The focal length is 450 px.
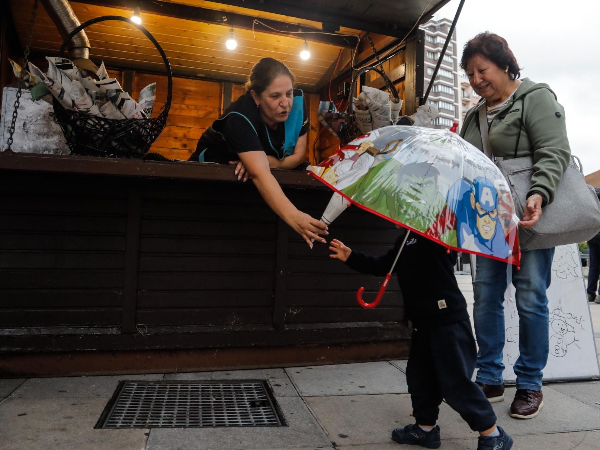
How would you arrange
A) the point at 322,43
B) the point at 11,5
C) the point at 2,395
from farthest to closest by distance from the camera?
the point at 322,43 > the point at 11,5 > the point at 2,395

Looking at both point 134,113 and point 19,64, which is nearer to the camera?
point 134,113

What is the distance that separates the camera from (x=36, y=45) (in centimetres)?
460

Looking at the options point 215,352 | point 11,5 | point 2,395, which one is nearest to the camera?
point 2,395

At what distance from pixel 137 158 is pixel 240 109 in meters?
0.71

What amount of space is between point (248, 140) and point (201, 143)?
26.0 inches

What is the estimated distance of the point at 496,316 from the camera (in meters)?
2.65

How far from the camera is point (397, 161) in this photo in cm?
174

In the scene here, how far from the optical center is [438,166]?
1.71 meters

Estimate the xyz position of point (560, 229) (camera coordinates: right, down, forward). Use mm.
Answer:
(1312, 23, 2268)

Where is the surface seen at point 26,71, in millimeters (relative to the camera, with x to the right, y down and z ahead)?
(-1582, -886, 2555)

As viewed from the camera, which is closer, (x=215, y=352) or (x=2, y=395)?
(x=2, y=395)

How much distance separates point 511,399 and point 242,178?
211cm

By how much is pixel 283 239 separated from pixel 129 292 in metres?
1.12

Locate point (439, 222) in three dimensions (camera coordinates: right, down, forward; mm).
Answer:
(503, -7, 1621)

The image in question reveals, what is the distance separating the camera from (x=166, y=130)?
17.1ft

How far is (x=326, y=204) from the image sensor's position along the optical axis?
134 inches

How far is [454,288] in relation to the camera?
202 centimetres

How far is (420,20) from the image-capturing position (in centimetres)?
364

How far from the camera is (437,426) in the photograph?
2071 millimetres

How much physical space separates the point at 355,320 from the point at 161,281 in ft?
4.90

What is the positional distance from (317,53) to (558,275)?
336 centimetres

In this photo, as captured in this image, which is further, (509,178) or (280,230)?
(280,230)
